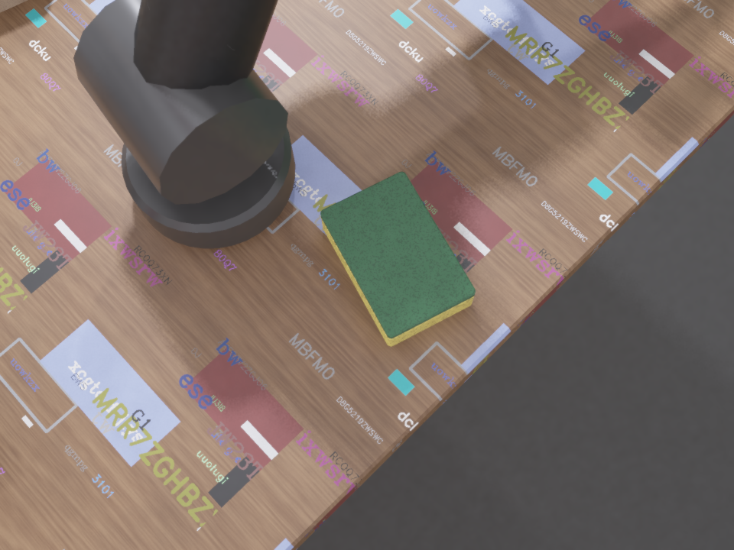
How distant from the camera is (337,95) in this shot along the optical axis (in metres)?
0.59

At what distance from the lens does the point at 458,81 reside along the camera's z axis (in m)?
0.59

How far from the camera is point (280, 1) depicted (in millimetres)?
611

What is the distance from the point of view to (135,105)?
437mm

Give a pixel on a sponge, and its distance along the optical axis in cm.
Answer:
(397, 258), 52.1 cm

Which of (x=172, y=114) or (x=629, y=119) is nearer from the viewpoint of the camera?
(x=172, y=114)

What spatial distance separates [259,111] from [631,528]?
894 mm

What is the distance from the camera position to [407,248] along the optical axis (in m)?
0.52

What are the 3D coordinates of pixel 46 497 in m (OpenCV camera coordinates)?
(-0.185, 0.129, 0.504)

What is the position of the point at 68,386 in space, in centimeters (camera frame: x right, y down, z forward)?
(-17.9, 6.7, 52.5)

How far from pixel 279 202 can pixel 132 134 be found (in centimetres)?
11.9

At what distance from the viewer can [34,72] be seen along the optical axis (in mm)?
596

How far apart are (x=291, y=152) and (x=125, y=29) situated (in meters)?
0.13

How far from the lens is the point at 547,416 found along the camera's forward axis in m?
1.18

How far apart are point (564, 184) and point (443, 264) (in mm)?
106

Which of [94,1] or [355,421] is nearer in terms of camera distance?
[355,421]

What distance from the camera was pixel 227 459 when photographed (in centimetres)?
50.9

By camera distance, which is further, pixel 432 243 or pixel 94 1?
pixel 94 1
